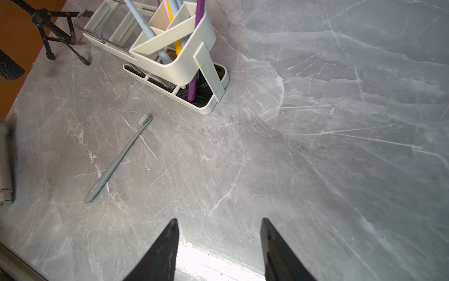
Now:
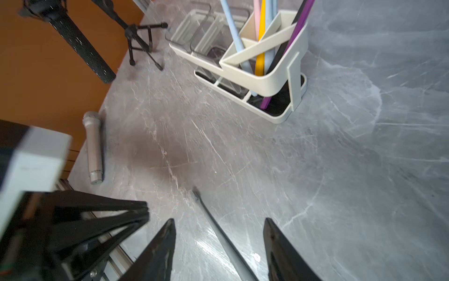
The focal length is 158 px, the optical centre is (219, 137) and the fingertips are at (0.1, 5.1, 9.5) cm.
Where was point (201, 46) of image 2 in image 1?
[118, 36]
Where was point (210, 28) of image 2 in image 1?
[126, 17]
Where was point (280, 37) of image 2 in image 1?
[185, 26]
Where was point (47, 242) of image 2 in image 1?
out of view
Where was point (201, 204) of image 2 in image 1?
[135, 205]
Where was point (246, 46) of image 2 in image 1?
[156, 35]
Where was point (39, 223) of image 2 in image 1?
out of view
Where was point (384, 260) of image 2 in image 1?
[286, 220]
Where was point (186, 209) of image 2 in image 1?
[119, 213]
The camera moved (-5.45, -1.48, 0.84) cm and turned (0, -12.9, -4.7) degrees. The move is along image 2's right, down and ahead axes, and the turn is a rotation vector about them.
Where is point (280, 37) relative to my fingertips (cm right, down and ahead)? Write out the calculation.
Match in image 1: (185, 26)
Lens distortion: small
With the camera's turn undone = (185, 26) rotated by (0, 12.9, 4.7) degrees = (230, 27)
Disparity in x = 230 - 280 = -50 px
Pixels from centre = 230 - 219 = 11 px
Depth = (focal length · move right - pixels from centre · move ahead) / disparity = (158 · (-5.45) - 11 · 0.84) / (-50) = (-861.1 - 9.24) / (-50) = -870.34 / (-50) = 17.4 cm
Right of the camera ≈ 6.8 cm
Down from the camera ≈ -10.3 cm
Offset = (right, down, depth) - fingertips = (6.8, -10.3, 17.4) - (0.1, 5.1, 9.5) = (6.7, -15.4, 7.9) cm
Between the fingers? no
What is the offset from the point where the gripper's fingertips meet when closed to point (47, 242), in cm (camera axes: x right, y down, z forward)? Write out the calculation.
Match in image 1: out of view, so can't triangulate
Depth ≈ 11.9 cm
Right of the camera ≈ -13.0 cm
Down from the camera ≈ 7.4 cm
Offset = (right, down, depth) - fingertips = (-13.0, 7.4, 11.9) - (0.1, 5.1, 9.5) = (-13.1, 2.3, 2.4) cm
Between the fingers? no
